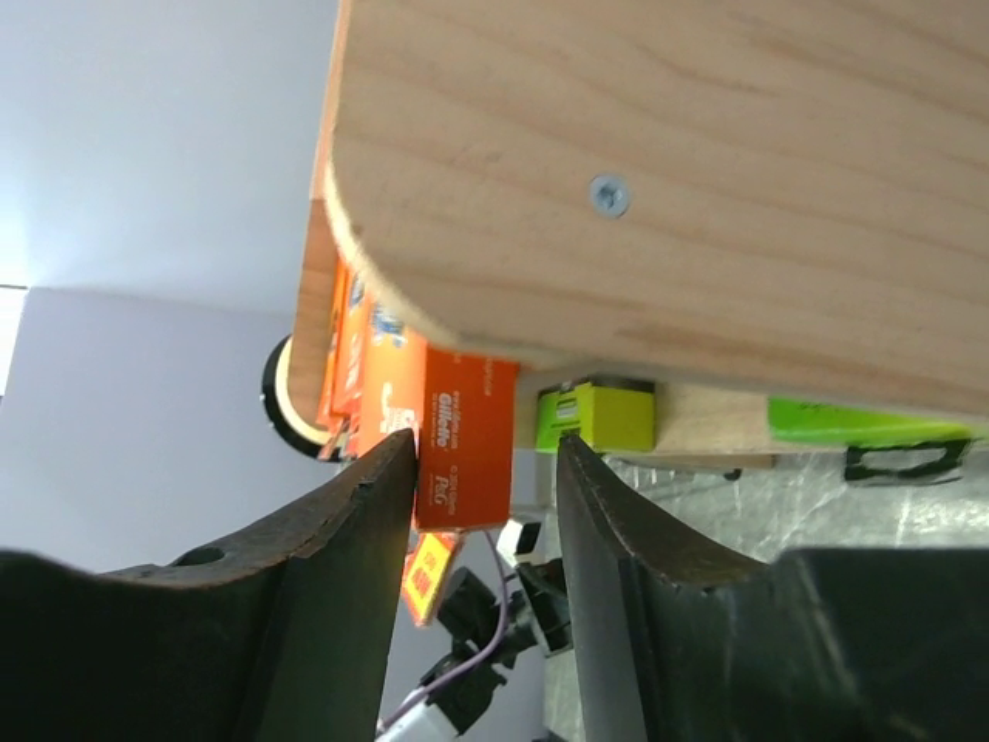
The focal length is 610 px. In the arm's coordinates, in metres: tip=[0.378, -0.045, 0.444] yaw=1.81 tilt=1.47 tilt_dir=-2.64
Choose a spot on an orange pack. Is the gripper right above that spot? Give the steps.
Orange pack: at (455, 398)
Going straight down, the gripper lands at: (484, 443)
Offset right in the picture ≈ 0.004 m
Offset up in the picture ≈ 0.009 m
Picture right, in the arm's axes = (cos(yaw), sin(yaw)) = (cos(1.81), sin(1.81)) = (-0.237, 0.972)
Picture up, in the arm's axes = (-sin(yaw), cos(yaw)) = (-0.972, -0.237)
Move = offset right × picture right + offset up × picture up = 0.004 × (-0.237, 0.972) + 0.009 × (-0.972, -0.237) = (-0.010, 0.002) m
Target = tip + move = (0.378, -0.045) + (-0.010, 0.002) = (0.368, -0.043) m
Length of the move = √((-0.010)² + 0.002²) = 0.010 m
Lined up (within 0.02 m)? 0.010 < 0.02, so yes
